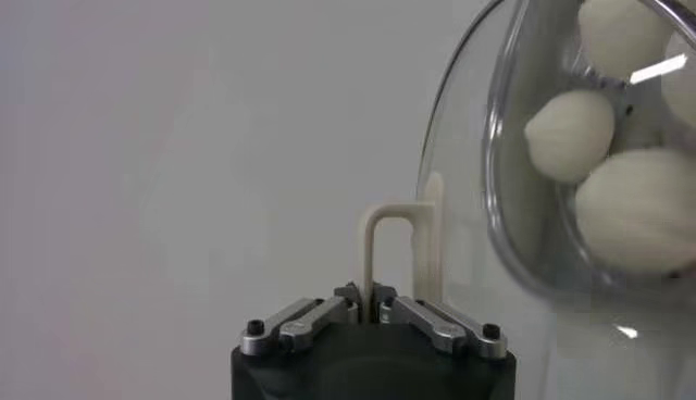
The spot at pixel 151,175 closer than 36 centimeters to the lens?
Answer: No
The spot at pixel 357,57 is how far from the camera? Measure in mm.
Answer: From the lens, the spot at pixel 357,57 is about 530 millimeters away.
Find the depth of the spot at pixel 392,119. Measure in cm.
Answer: The range from the camera to the spot at pixel 392,119 is 52.8 centimeters.
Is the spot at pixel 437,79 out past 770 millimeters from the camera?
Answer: No
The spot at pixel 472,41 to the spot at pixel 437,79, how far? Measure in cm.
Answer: The real-world distance between the spot at pixel 472,41 and the spot at pixel 437,79 is approximately 7.2 centimeters.
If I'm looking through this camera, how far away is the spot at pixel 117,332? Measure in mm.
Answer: In camera coordinates, the spot at pixel 117,332 has a depth of 512 millimeters.
